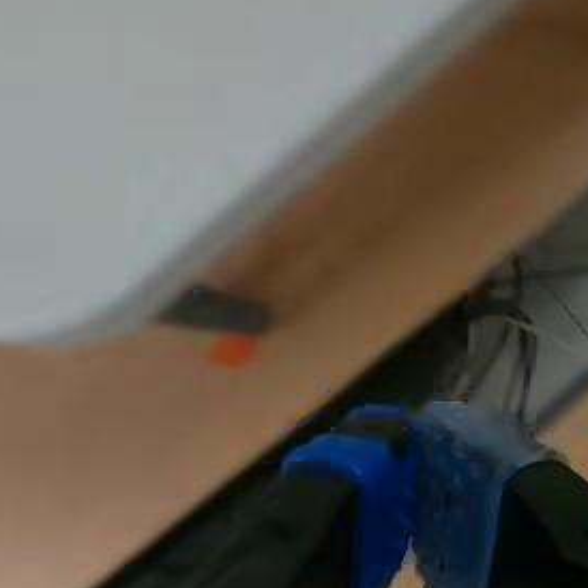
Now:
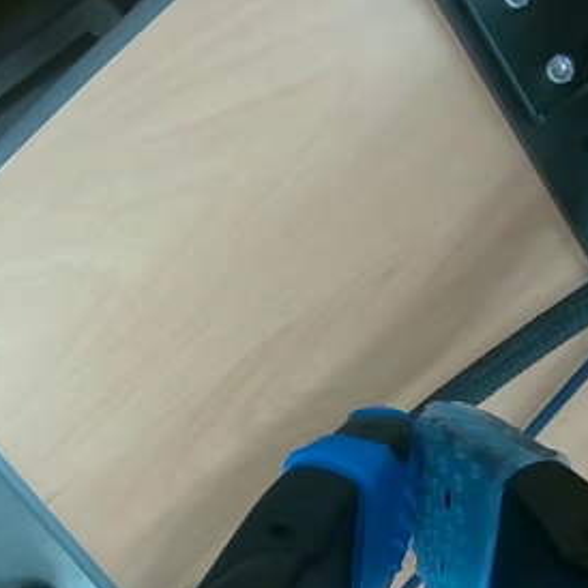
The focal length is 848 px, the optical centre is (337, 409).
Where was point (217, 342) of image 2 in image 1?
out of view
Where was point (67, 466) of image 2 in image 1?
out of view
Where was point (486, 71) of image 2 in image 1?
out of view
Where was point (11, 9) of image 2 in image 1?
[392, 375]
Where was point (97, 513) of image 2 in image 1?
out of view
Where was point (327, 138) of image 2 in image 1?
out of view
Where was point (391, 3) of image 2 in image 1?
out of view
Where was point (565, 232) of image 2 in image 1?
out of view
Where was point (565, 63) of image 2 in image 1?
out of view
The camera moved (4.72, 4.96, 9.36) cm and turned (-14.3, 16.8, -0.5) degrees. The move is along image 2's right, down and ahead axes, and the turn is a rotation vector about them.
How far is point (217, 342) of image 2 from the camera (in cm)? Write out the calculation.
Same point in image 1: out of view, so can't triangulate
Estimated depth: about 33.0 cm
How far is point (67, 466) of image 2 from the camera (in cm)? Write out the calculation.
Same point in image 1: out of view, so can't triangulate
Estimated depth: about 33.9 cm
